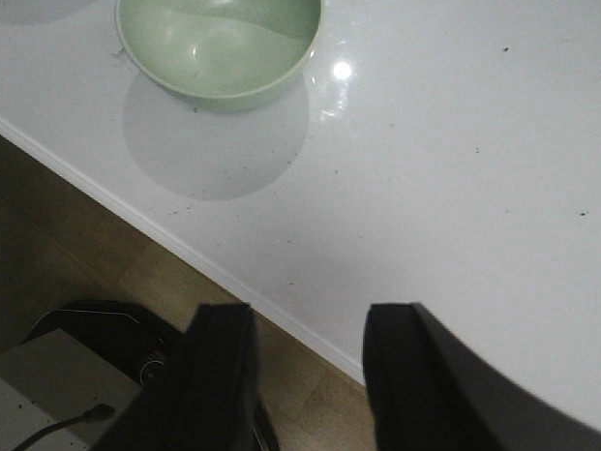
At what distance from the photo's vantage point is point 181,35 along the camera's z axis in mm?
358

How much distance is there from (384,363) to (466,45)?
34.8 centimetres

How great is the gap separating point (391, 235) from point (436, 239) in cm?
3.2

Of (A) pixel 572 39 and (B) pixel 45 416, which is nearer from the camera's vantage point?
(A) pixel 572 39

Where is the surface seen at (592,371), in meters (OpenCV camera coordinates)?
(0.189, 0.094, 0.314)

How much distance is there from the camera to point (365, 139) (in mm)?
350

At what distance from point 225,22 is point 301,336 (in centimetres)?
24.6

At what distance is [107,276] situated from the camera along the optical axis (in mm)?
1108

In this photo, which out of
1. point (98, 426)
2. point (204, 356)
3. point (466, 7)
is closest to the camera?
point (204, 356)

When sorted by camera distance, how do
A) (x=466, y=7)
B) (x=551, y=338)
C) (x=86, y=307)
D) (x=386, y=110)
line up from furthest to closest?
(x=86, y=307) → (x=466, y=7) → (x=386, y=110) → (x=551, y=338)

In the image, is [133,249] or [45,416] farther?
[133,249]

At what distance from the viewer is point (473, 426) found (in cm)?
7.2

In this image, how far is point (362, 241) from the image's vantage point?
0.33 meters

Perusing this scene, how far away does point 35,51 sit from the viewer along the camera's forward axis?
0.36 metres

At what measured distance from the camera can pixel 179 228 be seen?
33.0 centimetres

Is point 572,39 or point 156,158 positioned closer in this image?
point 156,158

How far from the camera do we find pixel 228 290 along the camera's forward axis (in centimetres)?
32.2

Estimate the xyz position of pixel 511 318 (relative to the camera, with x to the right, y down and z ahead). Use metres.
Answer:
(0.140, 0.062, 0.321)

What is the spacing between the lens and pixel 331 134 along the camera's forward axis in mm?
351

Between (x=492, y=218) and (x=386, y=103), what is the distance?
0.11 m

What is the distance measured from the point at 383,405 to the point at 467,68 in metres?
0.34

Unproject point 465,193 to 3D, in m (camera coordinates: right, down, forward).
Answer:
(0.118, -0.023, 0.342)

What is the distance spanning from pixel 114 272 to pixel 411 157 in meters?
0.93
